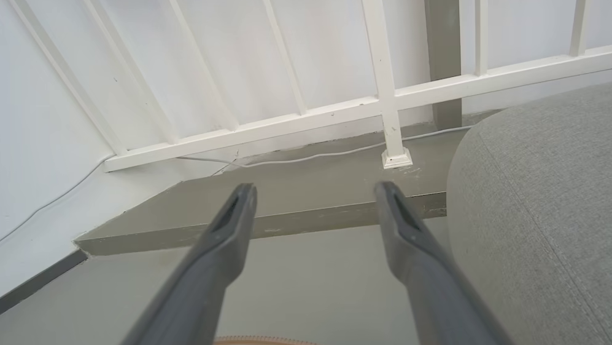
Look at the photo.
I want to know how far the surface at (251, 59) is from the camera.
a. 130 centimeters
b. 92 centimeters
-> b
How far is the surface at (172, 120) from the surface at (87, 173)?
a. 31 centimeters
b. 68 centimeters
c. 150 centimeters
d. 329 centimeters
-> a
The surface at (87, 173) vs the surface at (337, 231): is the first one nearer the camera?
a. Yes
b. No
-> b
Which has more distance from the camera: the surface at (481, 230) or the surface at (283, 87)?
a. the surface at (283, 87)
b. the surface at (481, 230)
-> a
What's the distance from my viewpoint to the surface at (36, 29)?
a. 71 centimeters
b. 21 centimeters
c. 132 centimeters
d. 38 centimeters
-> a
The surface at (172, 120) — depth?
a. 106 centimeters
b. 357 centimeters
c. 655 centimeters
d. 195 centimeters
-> a
